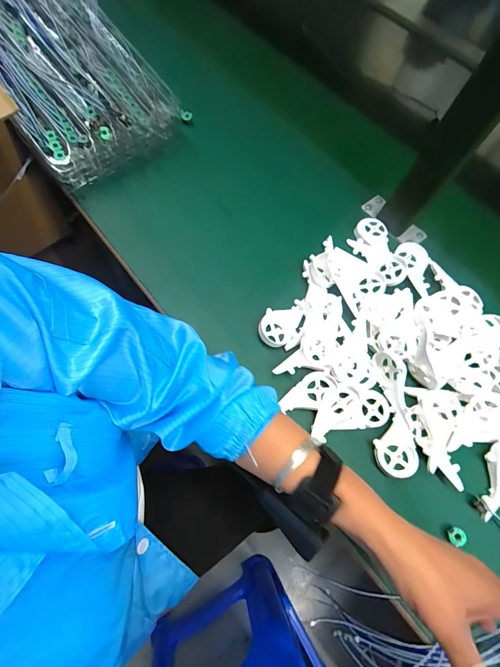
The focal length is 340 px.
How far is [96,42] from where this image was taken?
1.512ft

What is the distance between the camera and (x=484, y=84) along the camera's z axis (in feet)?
1.124

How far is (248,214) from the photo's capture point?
66.1cm

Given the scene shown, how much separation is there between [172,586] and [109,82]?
0.732 metres

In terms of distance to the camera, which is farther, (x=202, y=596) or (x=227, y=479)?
(x=202, y=596)

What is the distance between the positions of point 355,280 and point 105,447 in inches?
15.19

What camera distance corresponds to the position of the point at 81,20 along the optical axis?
45.0 centimetres

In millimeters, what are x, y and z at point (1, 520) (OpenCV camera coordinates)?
(-130, 98, 162)

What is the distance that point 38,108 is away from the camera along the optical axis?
42.5 centimetres

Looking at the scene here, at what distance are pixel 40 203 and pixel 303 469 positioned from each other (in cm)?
61.5

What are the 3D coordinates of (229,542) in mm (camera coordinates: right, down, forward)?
(-40, 375, 598)

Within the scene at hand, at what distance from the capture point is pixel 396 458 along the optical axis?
1.359ft

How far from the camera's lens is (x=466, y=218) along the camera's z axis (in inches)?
21.85

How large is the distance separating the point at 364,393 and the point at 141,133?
0.472m

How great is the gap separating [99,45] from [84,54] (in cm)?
2.8

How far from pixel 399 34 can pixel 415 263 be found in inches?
42.37

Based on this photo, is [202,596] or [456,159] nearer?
[456,159]

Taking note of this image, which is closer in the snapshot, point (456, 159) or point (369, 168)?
point (456, 159)

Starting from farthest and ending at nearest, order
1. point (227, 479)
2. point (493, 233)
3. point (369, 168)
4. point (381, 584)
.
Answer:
point (369, 168), point (227, 479), point (493, 233), point (381, 584)

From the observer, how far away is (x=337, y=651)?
104.2cm

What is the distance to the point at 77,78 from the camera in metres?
0.444

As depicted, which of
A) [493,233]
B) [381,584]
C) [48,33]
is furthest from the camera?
[493,233]

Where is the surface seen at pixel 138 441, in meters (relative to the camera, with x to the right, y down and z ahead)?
(-0.169, 0.162, 0.487)
